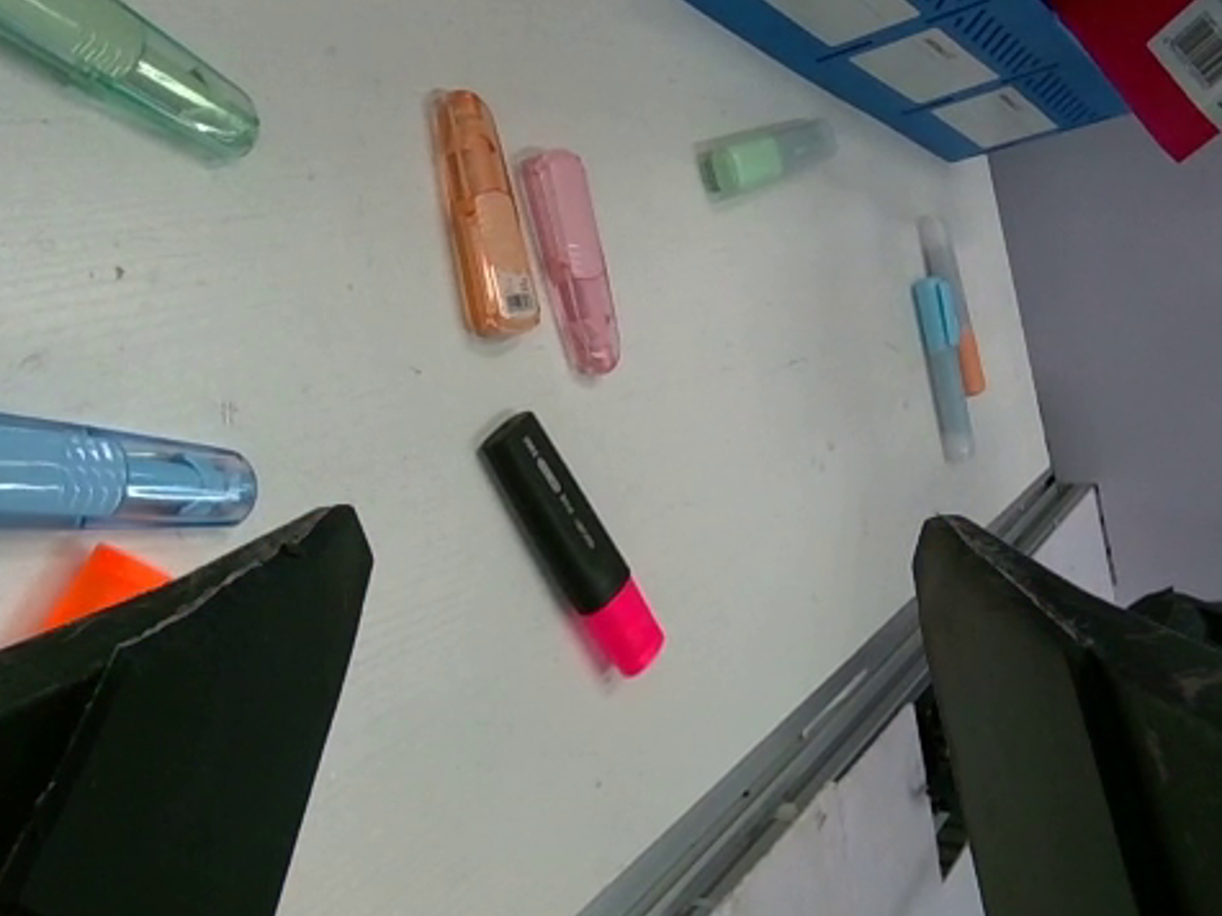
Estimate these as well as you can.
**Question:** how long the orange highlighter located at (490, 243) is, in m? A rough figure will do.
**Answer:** Roughly 0.09 meters at its longest.

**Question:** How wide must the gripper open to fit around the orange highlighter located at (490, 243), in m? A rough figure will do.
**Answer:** Around 0.02 meters, I'd say.

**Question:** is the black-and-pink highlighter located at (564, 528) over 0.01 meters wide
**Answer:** Yes.

